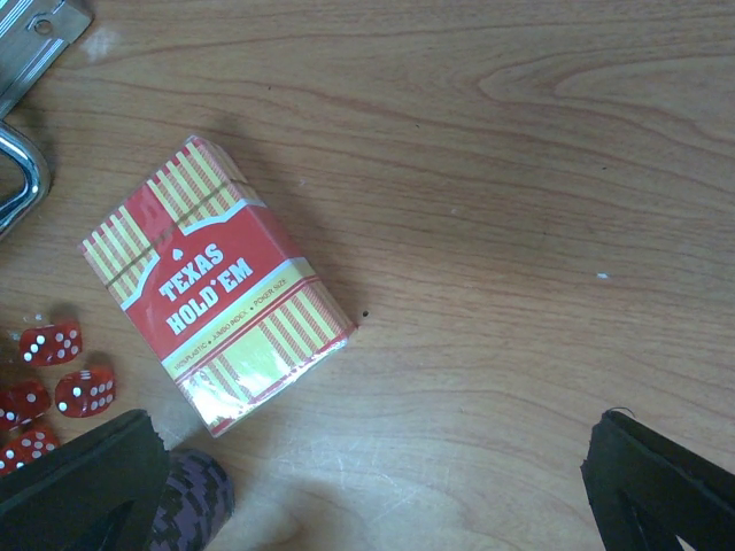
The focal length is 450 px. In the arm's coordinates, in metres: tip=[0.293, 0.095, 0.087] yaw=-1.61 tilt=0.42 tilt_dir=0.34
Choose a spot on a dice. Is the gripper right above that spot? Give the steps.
Dice: at (26, 401)
Spot straight below the gripper: (407, 352)
Offset right in the picture ≈ -0.162 m
Offset up in the picture ≈ -0.027 m
Picture right, in the arm's axes = (cos(yaw), sin(yaw)) = (cos(-1.61), sin(-1.61)) = (-0.039, -0.999)
Picture up, in the arm's axes = (-sin(yaw), cos(yaw)) = (0.999, -0.039)
Move = offset right * picture right + offset up * picture up = -0.162 * (-0.039, -0.999) + (-0.027) * (0.999, -0.039) = (-0.021, 0.163) m
Goal = tip + move = (0.293, 0.095) + (-0.021, 0.163) = (0.272, 0.258) m
Length of the move = sqrt((-0.021)^2 + 0.163^2) = 0.164 m
Lined up (within 0.02 m)? 0.164 >= 0.02, so no
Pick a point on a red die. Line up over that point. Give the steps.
Red die: at (49, 344)
Spot straight below the gripper: (407, 352)
Offset right in the picture ≈ -0.144 m
Offset up in the picture ≈ -0.001 m
Picture right, in the arm's axes = (cos(yaw), sin(yaw)) = (cos(-1.61), sin(-1.61)) = (-0.039, -0.999)
Picture up, in the arm's axes = (-sin(yaw), cos(yaw)) = (0.999, -0.039)
Move = offset right * picture right + offset up * picture up = -0.144 * (-0.039, -0.999) + (-0.001) * (0.999, -0.039) = (0.005, 0.144) m
Goal = tip + move = (0.293, 0.095) + (0.005, 0.144) = (0.298, 0.239) m
Length of the move = sqrt(0.005^2 + 0.144^2) = 0.144 m
Lined up before moving (within 0.02 m)? 0.144 >= 0.02, so no
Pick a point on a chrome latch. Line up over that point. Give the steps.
Chrome latch: at (37, 28)
Spot straight below the gripper: (407, 352)
Offset right in the picture ≈ -0.141 m
Offset up in the picture ≈ 0.123 m
Picture right, in the arm's axes = (cos(yaw), sin(yaw)) = (cos(-1.61), sin(-1.61)) = (-0.039, -0.999)
Picture up, in the arm's axes = (-sin(yaw), cos(yaw)) = (0.999, -0.039)
Move = offset right * picture right + offset up * picture up = -0.141 * (-0.039, -0.999) + 0.123 * (0.999, -0.039) = (0.128, 0.136) m
Goal = tip + move = (0.293, 0.095) + (0.128, 0.136) = (0.421, 0.231) m
Length of the move = sqrt(0.128^2 + 0.136^2) = 0.187 m
Lined up before moving (within 0.02 m)? 0.187 >= 0.02, so no
